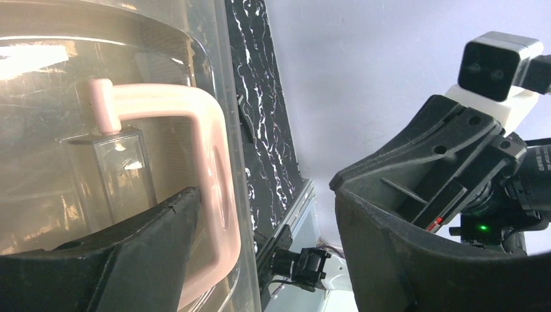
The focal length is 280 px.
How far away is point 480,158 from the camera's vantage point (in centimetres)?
20.8

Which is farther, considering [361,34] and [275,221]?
[275,221]

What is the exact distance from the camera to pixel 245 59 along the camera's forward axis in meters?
0.55

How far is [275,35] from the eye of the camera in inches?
26.02

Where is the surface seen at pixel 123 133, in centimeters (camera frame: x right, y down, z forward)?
(-6.2, -1.1, 11.8)

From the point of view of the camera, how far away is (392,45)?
0.59 metres

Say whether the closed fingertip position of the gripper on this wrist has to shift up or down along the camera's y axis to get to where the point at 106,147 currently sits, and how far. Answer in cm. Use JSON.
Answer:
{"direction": "up", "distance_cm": 2.2}

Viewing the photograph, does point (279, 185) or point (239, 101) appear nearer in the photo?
point (239, 101)

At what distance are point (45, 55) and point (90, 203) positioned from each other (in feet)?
0.18

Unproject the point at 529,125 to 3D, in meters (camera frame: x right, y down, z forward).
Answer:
(0.522, -0.068, 0.558)

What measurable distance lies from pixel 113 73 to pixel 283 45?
2.067ft

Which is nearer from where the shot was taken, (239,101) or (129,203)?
(129,203)

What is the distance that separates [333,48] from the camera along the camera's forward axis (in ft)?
2.13

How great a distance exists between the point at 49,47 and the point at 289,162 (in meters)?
0.67

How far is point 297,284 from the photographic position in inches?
24.72

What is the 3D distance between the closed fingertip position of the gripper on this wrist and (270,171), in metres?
0.52

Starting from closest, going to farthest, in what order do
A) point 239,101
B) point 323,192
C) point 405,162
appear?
point 405,162, point 239,101, point 323,192

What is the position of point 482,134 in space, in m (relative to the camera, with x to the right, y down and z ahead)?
(0.149, -0.017, 0.195)

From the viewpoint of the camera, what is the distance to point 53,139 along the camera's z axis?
0.320 ft

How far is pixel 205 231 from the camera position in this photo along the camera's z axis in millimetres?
153

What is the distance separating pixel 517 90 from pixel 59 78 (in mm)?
285

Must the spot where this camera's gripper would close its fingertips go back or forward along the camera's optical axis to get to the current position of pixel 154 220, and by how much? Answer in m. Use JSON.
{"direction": "back", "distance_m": 0.055}

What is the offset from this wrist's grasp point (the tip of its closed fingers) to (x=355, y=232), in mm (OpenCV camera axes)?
(37, 12, -37)

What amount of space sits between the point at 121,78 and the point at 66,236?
0.07m

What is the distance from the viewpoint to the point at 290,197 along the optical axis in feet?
2.54

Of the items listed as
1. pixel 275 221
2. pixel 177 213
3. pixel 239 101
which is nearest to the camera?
pixel 177 213
